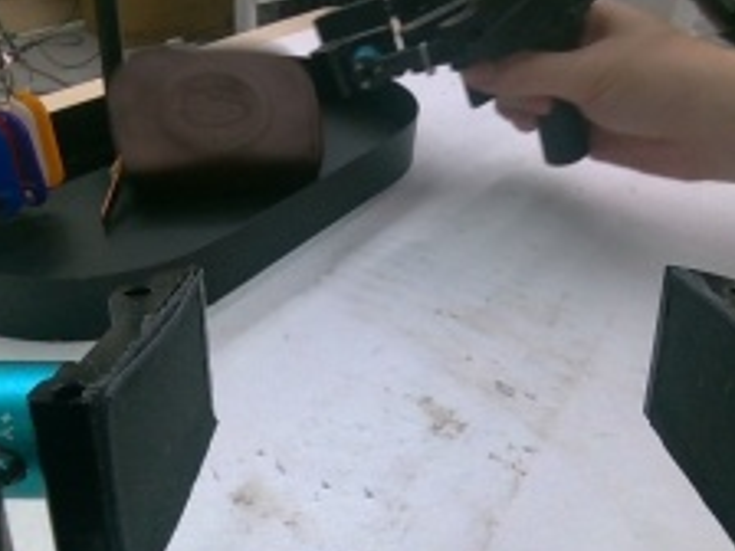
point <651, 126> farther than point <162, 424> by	246 mm
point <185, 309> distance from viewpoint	96 mm
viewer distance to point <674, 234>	384 mm
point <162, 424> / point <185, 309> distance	17 mm
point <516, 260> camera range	351 mm
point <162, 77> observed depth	359 mm
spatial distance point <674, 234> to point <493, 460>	206 mm
